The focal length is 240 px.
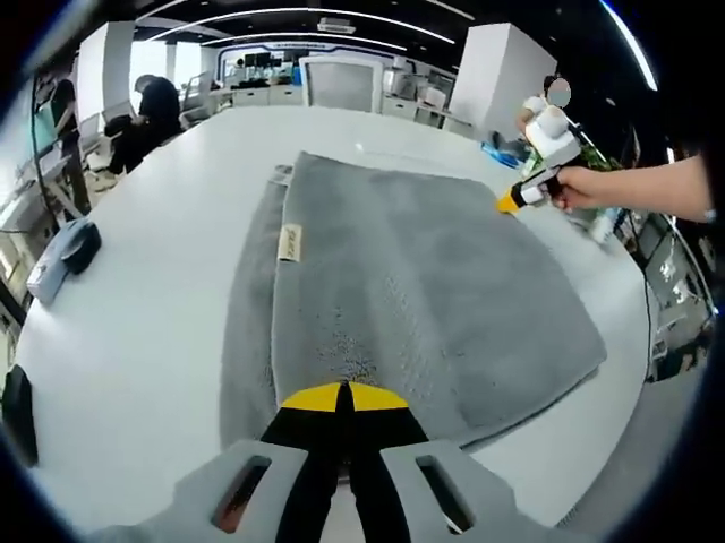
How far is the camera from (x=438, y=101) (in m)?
2.425

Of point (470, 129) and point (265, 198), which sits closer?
point (265, 198)

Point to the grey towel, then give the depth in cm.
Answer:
(419, 294), 16.7 cm

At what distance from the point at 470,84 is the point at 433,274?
398.2cm

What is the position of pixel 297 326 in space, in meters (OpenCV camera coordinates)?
(-0.033, 0.030, 0.136)

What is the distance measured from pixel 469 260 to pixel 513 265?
68mm

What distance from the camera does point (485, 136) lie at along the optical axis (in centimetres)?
249.0

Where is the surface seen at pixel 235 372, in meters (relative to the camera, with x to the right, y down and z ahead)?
(-0.066, 0.055, 0.115)

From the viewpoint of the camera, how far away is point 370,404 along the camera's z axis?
0.083m

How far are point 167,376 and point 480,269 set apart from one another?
25.9 cm

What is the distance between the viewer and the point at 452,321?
0.504ft

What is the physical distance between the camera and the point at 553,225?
0.386 metres

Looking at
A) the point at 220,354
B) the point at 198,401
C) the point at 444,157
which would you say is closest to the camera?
the point at 198,401

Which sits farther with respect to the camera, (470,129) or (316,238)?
(470,129)

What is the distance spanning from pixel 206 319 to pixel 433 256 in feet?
0.603

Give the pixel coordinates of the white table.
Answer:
(136,328)

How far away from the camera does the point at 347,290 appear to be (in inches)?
6.28

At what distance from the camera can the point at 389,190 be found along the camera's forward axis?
10.90 inches

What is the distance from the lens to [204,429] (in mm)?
89
